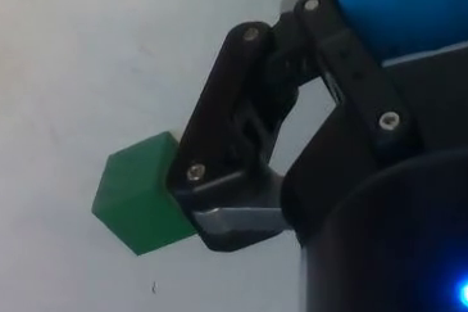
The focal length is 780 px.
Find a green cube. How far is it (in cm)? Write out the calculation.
Position in the image: (141, 202)
Edges: (124, 149), (160, 246)
Apparent size = √((160 - 124)² + (246 - 149)²) = 103 px
Physical size ≈ 6.8 cm
Distance = focal length × physical size / apparent size = 780 × 6.8 / 103 = 51.5 cm
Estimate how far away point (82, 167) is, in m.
0.535
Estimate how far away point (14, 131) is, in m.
0.515
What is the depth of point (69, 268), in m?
0.599
